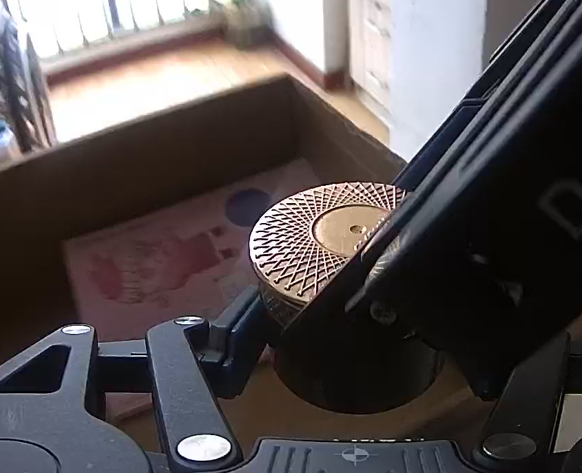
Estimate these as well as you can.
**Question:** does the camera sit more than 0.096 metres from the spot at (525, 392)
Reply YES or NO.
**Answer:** NO

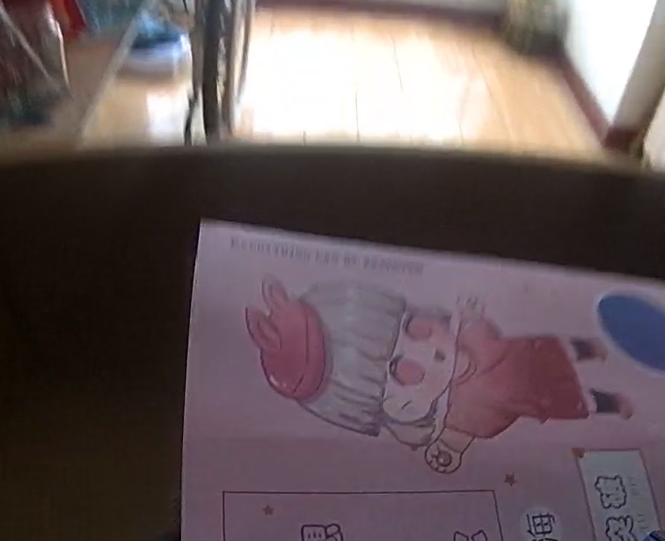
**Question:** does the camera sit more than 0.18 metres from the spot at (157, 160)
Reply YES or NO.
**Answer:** YES

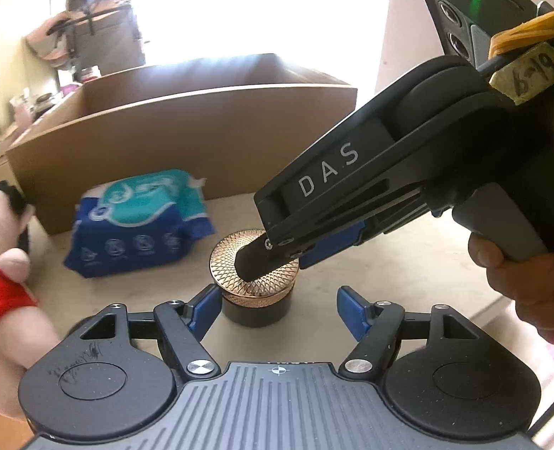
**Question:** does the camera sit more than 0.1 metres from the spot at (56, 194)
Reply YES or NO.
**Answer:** YES

